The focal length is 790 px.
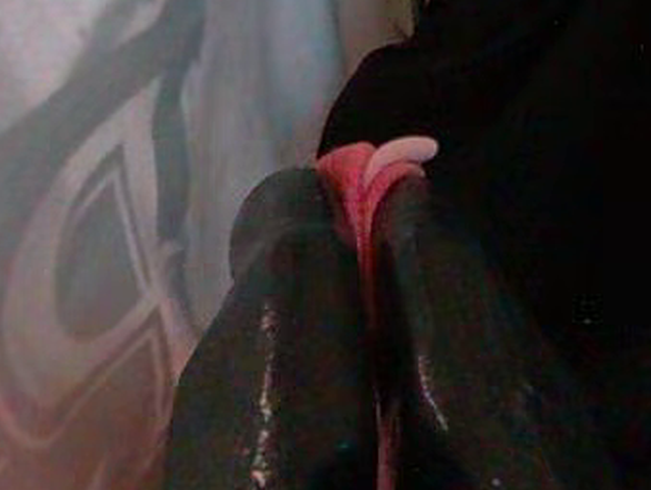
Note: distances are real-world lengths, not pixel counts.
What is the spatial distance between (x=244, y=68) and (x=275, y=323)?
0.686 feet

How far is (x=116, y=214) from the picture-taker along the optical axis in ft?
0.634

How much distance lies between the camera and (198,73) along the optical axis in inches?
8.84

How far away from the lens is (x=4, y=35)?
13.8 centimetres

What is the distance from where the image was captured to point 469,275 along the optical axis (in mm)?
70

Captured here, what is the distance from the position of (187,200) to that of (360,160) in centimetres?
14.1

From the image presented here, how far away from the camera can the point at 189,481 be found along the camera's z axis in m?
0.058

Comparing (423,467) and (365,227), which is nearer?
(423,467)

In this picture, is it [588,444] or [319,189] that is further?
[319,189]

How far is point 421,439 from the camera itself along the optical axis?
0.205 feet

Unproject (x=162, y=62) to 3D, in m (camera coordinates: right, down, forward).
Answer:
(-0.043, -0.048, 0.200)

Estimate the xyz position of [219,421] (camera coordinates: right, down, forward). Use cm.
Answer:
(-0.8, 1.3, 6.0)

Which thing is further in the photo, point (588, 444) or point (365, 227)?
point (365, 227)

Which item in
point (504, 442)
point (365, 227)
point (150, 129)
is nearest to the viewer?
point (504, 442)

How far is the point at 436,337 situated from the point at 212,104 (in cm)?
18.7

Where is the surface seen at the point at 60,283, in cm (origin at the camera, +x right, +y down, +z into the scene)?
(-6.0, 0.9, 17.6)

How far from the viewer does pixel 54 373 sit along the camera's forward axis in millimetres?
181

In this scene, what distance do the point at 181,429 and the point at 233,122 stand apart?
0.206 m

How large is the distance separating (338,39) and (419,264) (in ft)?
0.840

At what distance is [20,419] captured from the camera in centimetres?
17.2

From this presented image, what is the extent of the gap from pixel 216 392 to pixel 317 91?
0.251 meters

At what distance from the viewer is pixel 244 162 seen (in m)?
0.273

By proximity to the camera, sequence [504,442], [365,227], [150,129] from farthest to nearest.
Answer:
[150,129] → [365,227] → [504,442]
